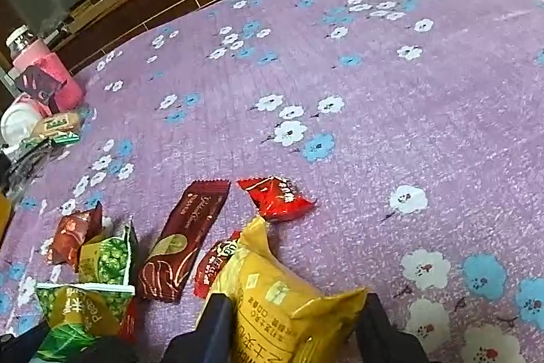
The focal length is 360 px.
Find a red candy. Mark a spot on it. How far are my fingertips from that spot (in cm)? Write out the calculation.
Where the fingertips would meet: at (297, 307), depth ≈ 12.9 cm
Red candy: at (277, 197), depth ≈ 18.0 cm
Ahead = object depth − fingertip depth = 18.0 − 12.9 = 5.1 cm
Right of the fingertips ≈ -0.9 cm
Down from the fingertips ≈ -4.2 cm
Straight-line distance = √(ahead² + right² + down²) = √(5.1² + (-0.9)² + (-4.2)²) = 6.7 cm
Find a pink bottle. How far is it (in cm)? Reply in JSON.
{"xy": [29, 51], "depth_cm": 44.7}
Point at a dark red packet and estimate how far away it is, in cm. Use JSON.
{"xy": [169, 264], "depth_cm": 18.4}
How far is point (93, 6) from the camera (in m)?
1.009
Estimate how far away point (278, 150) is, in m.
0.231
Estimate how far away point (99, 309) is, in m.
0.145
